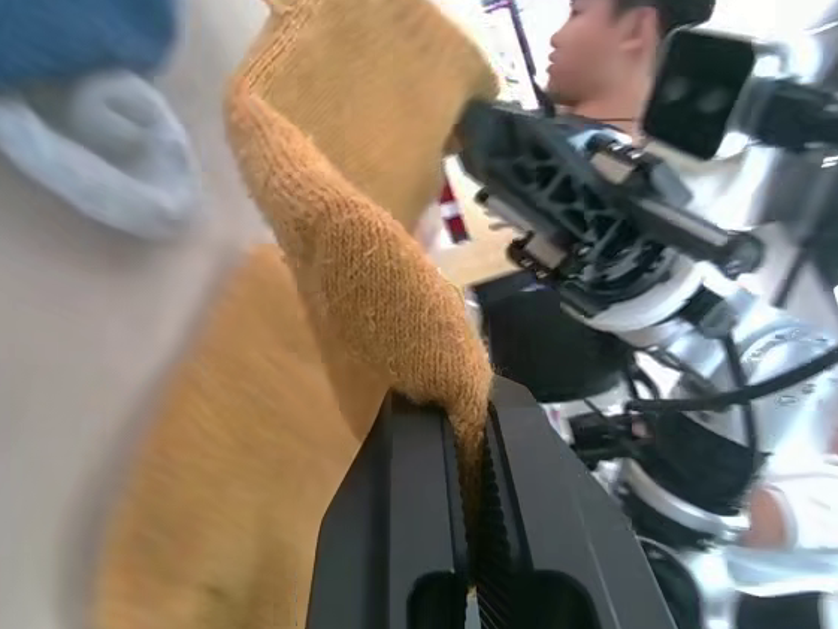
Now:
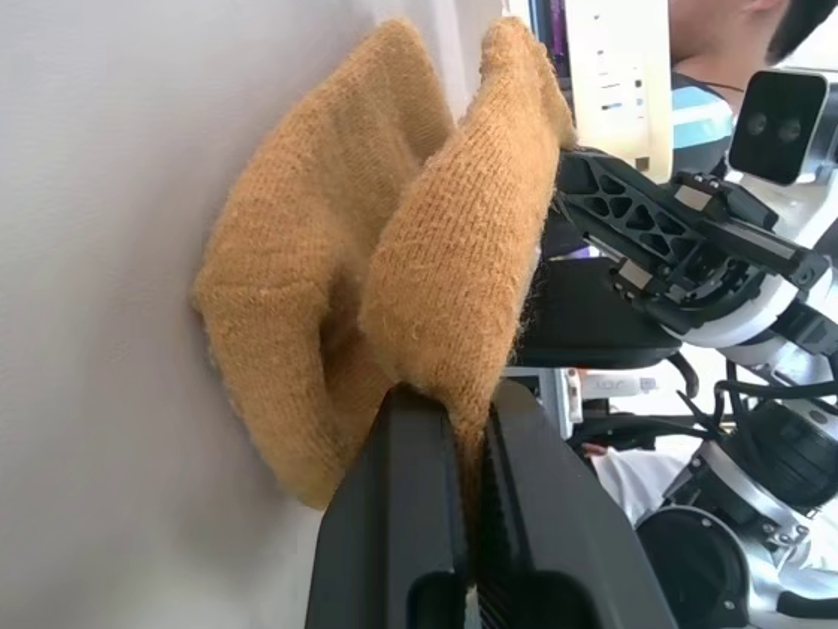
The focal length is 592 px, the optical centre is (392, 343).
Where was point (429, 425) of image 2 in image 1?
on the gripper
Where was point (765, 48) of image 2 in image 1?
[649, 75]
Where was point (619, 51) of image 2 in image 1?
hidden
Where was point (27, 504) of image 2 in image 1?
out of view
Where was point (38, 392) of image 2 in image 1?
out of view
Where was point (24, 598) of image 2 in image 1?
out of view
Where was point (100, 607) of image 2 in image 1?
out of view
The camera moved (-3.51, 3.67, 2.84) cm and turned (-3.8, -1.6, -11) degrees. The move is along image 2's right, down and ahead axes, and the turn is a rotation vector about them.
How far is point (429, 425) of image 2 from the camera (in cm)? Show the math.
Same point in image 1: it moves with the camera, so can't triangulate
Depth: about 7.1 cm
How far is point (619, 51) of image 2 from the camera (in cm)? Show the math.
Same point in image 1: hidden, so can't triangulate
Depth: about 31.5 cm
